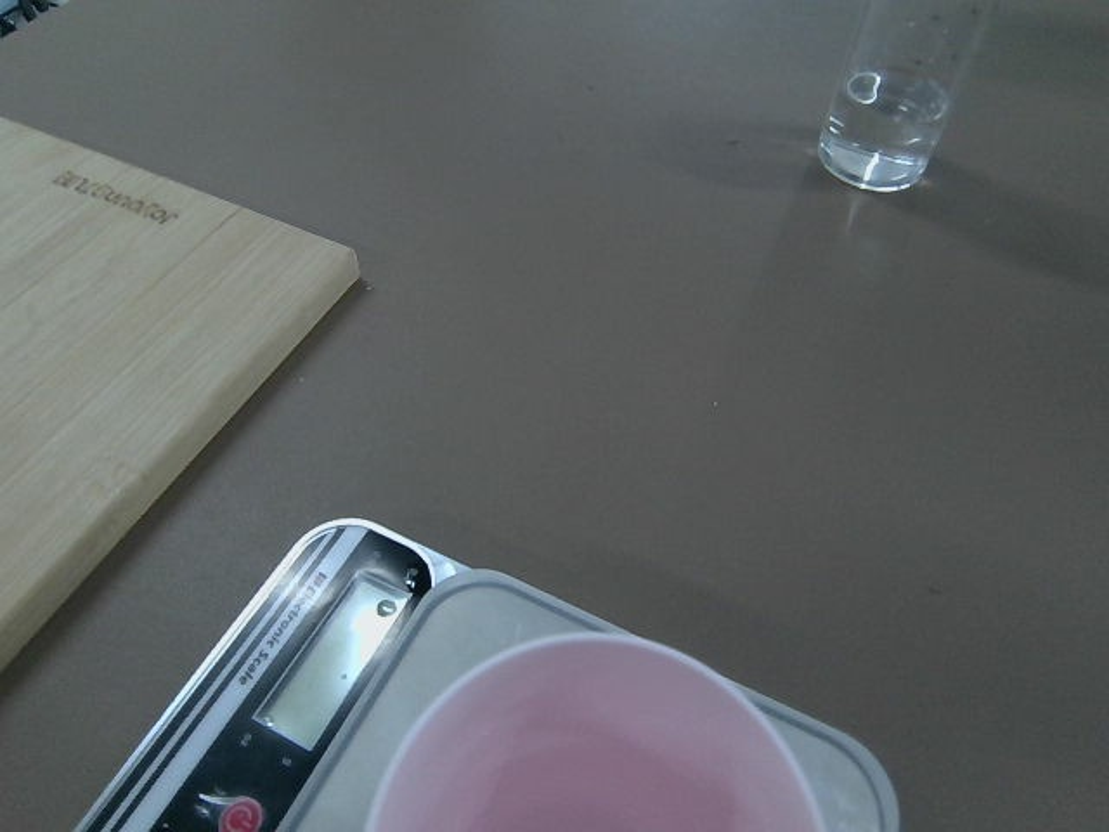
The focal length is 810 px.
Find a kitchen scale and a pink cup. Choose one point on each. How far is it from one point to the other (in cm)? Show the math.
Kitchen scale: at (279, 737), depth ≈ 23.3 cm
Pink cup: at (586, 732), depth ≈ 17.3 cm
Difference across the image ≈ 9.0 cm
Depth difference = 23.3 - 17.3 = 6.0 cm
Total distance = sqrt(difference across the image^2 + depth difference^2) = sqrt(9.0^2 + 6.0^2) = 10.8 cm
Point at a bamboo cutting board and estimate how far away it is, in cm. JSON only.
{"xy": [156, 295], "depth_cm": 34.5}
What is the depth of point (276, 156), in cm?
43.5
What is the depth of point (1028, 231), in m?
0.426
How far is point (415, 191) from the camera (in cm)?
42.3
